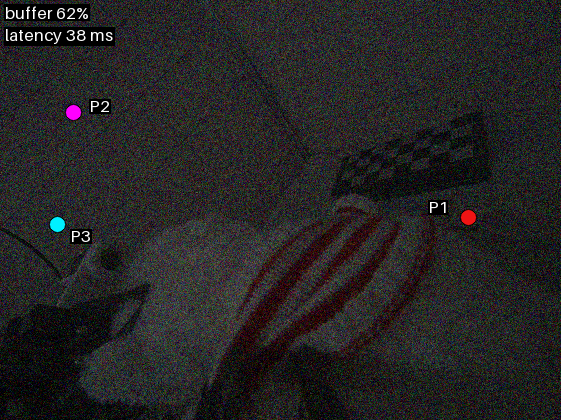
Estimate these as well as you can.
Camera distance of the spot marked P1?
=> approximately 35.1 centimeters
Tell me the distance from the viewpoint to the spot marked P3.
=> approximately 48.5 centimeters
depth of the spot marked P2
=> approximately 50.3 centimeters
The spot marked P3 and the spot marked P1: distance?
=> approximately 76.6 centimeters
